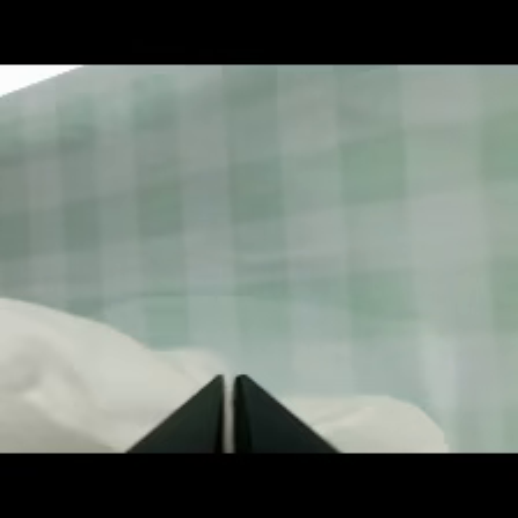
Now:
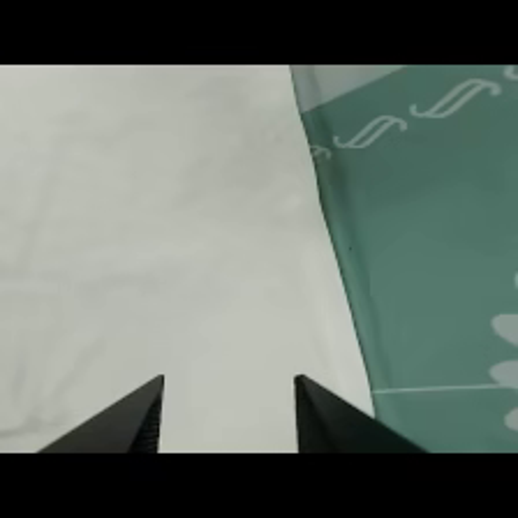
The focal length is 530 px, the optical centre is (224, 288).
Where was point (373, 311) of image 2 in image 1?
out of view
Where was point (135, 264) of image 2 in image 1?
out of view
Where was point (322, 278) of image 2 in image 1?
out of view
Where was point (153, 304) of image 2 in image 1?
out of view
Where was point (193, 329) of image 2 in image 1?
out of view
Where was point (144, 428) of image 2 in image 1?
on the gripper
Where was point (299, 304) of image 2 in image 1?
out of view
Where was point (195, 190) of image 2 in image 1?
out of view
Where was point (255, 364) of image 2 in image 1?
out of view
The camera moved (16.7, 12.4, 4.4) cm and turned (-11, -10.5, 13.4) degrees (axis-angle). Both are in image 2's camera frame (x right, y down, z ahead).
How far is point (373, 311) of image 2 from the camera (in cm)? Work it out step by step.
In image 1: out of view, so can't triangulate
Depth by eye ~ 25.3 cm
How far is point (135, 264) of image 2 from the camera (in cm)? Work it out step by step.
In image 1: out of view, so can't triangulate
Depth by eye ~ 34.7 cm
